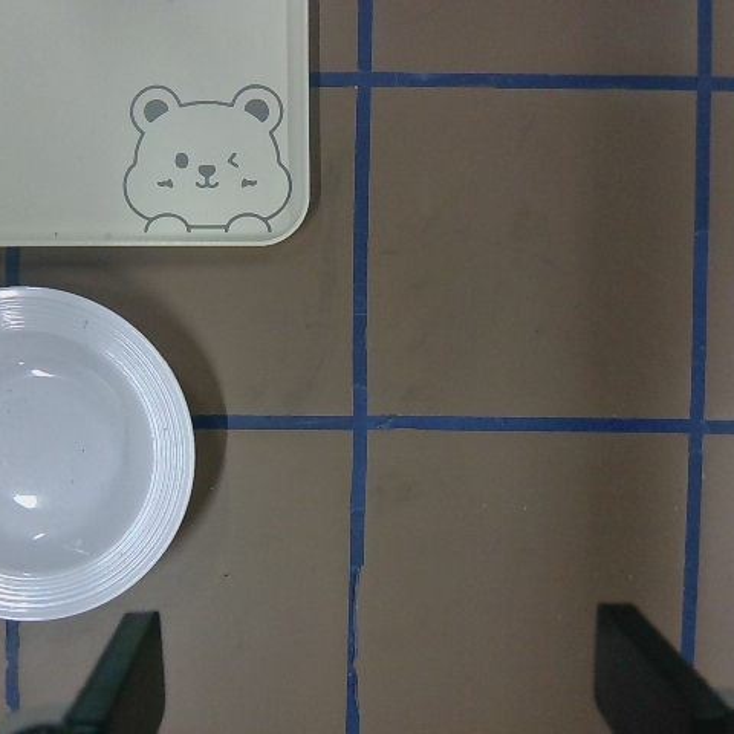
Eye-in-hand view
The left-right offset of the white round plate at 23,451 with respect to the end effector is 0.222 meters to the left.
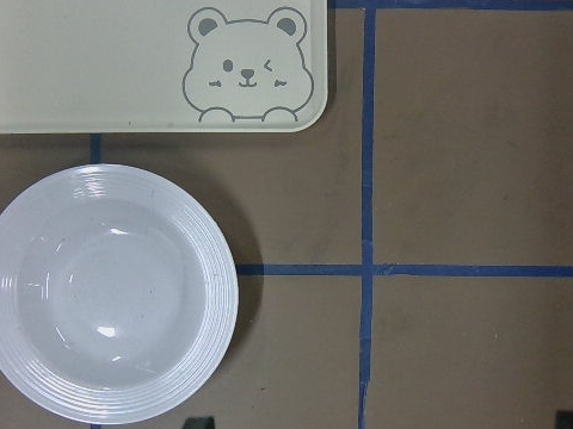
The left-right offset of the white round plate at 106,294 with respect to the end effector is 0.223 meters to the left.
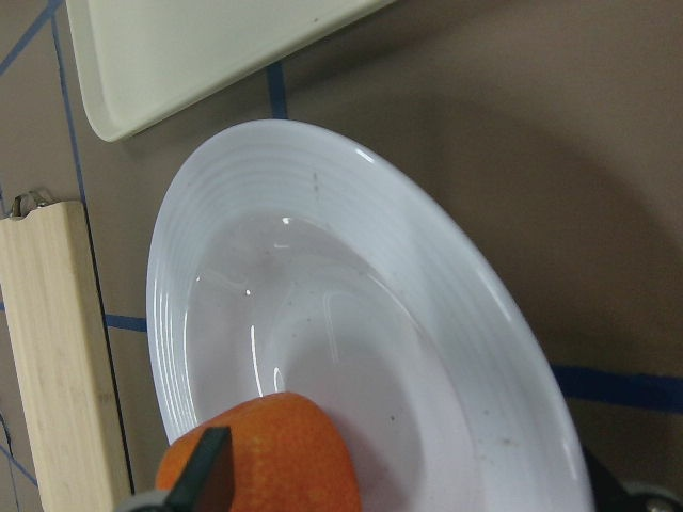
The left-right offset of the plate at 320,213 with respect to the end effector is 0.019 meters to the left.
